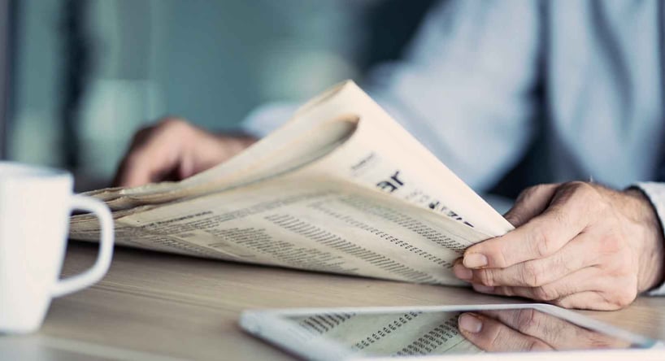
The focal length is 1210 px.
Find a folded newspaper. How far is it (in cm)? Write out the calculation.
Pixel: (314, 202)
Endpoints: (73, 218), (496, 211)
Apparent size = √((496 - 73)² + (218 - 211)²) = 423 px
True size ≈ 32.0 cm
Distance from the camera = focal length · true size / apparent size = 1210 · 32.0 / 423 = 91.5 cm
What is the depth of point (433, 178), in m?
0.886
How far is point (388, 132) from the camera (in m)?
0.846
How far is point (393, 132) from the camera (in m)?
0.852
